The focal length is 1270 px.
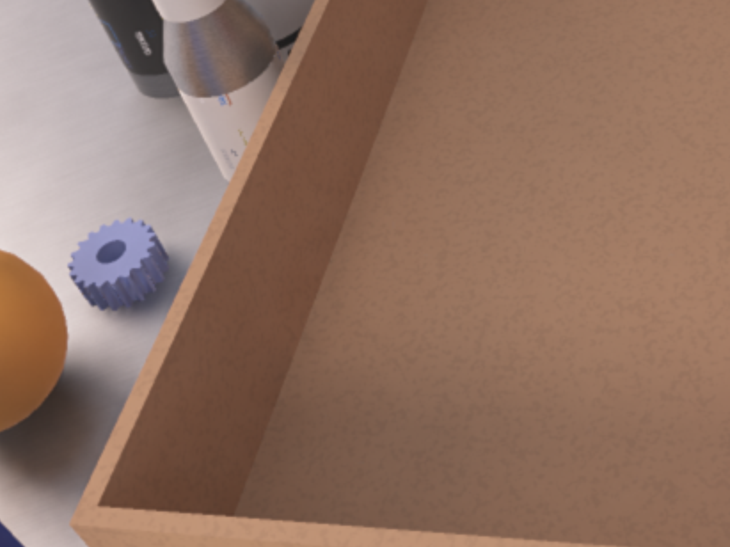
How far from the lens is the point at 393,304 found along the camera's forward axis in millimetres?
494

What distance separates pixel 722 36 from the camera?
542mm

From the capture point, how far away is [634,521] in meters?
0.40

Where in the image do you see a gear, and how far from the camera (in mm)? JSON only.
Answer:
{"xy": [118, 265], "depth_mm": 540}

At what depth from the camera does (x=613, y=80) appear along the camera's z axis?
54.4 cm

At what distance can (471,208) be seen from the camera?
1.697 feet

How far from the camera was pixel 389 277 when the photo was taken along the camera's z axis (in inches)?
19.87

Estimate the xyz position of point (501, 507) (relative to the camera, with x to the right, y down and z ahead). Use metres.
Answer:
(0.045, 0.077, 0.418)

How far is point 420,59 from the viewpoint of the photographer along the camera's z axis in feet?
1.96

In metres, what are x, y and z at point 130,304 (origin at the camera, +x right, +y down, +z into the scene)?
(-0.099, 0.013, 0.544)

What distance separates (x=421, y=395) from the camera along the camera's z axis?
0.46m
